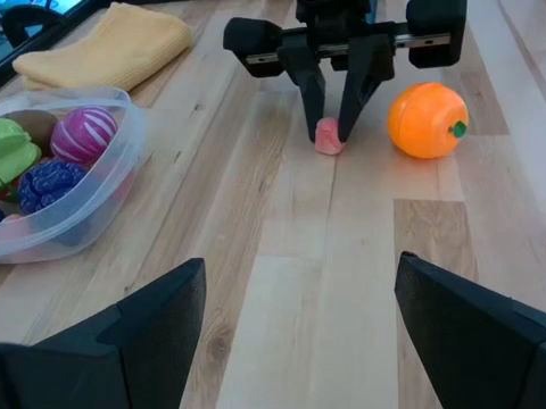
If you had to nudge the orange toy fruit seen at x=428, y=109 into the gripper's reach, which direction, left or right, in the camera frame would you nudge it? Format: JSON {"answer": "left"}
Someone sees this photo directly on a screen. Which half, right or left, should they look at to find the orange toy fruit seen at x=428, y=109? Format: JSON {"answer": "right"}
